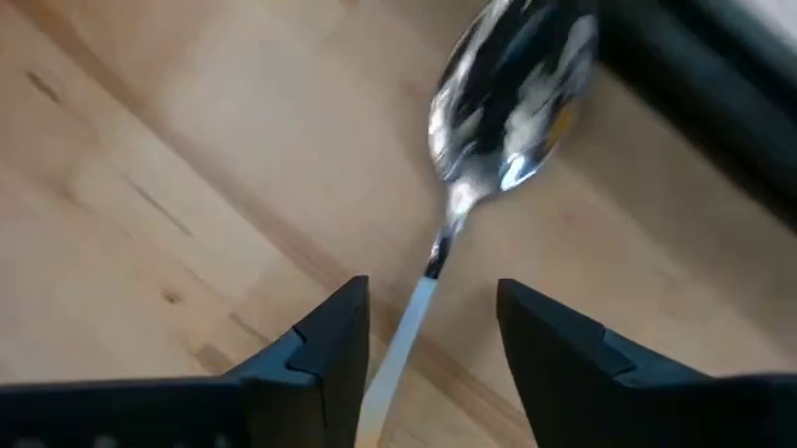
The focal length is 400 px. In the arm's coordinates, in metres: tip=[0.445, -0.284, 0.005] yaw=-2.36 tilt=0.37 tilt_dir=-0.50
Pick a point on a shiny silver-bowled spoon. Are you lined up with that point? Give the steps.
Shiny silver-bowled spoon: pixel (516, 75)
Spot straight below the gripper: (445, 288)
Offset right in the picture ≈ 0.017 m
Offset up in the picture ≈ 0.055 m
Picture right, in the arm's axes = (cos(yaw), sin(yaw)) = (cos(-2.36), sin(-2.36)) = (-0.710, -0.704)
Picture up, in the arm's axes = (-sin(yaw), cos(yaw)) = (0.704, -0.710)
Move = offset right × picture right + offset up × picture up = 0.017 × (-0.710, -0.704) + 0.055 × (0.704, -0.710) = (0.027, -0.051) m
Target = tip + move = (0.445, -0.284) + (0.027, -0.051) = (0.472, -0.335) m
Distance to move = √(0.027² + (-0.051)²) = 0.058 m
Lined up (within 0.02 m)? 0.058 ≥ 0.02, so no
